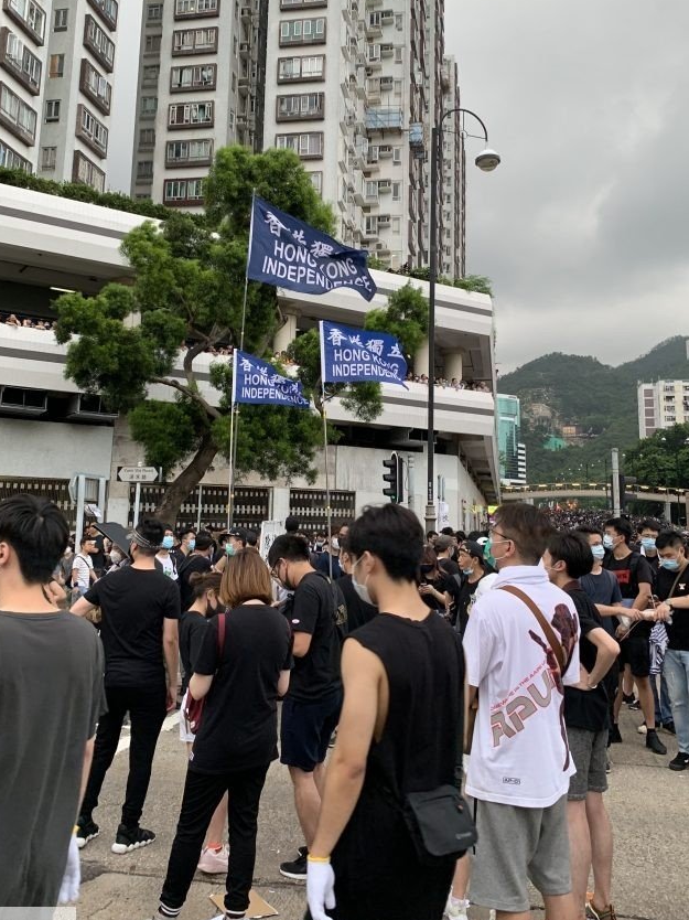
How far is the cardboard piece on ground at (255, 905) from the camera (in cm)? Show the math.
Edges: (210, 895), (278, 912)
Actual span ≈ 36.8 cm
Span in pixels = √((278 - 210)² + (912 - 895)²) = 70 px
Focal length ≈ 840 px
Depth = focal length × actual span / span in pixels = 840 × 36.8 / 70 = 441.6 cm
